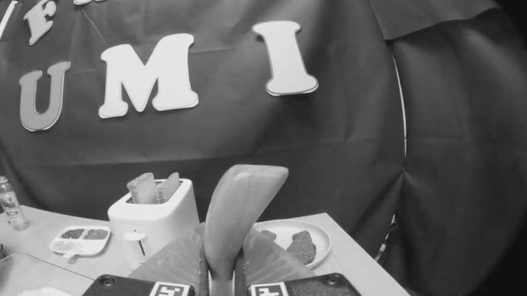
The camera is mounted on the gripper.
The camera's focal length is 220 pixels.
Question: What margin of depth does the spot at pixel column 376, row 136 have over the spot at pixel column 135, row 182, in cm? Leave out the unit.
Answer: 35.9

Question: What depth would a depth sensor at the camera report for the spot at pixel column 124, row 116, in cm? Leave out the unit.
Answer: 58.8

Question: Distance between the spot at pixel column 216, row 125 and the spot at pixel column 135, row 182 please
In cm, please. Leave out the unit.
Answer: 33.6

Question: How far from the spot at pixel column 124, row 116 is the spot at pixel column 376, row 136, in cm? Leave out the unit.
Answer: 86.7

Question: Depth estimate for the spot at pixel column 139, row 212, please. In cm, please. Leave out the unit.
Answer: 28.8

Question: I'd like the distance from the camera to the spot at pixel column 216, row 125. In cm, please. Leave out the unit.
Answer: 63.2

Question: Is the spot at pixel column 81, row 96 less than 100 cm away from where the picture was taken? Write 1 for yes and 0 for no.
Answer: 1

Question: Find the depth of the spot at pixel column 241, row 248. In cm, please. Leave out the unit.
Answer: 10.7

